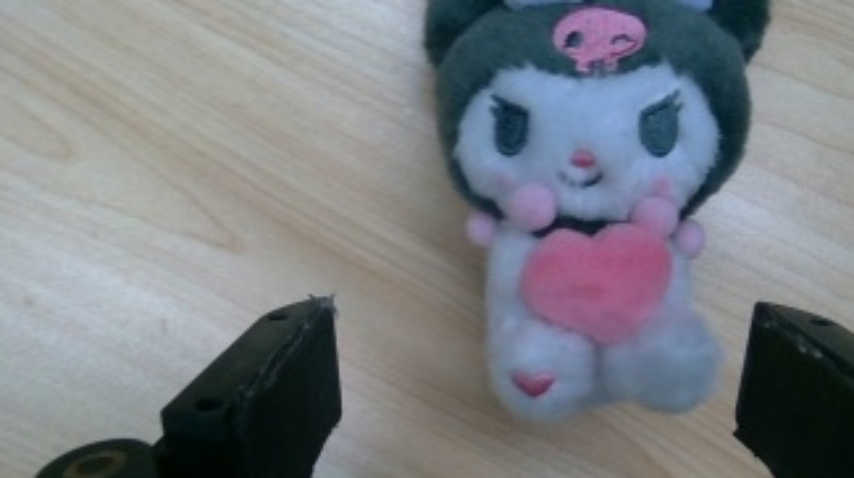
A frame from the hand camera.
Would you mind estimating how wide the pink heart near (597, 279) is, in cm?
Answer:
2.7 cm
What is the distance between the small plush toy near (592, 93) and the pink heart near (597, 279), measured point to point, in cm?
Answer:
3.8 cm
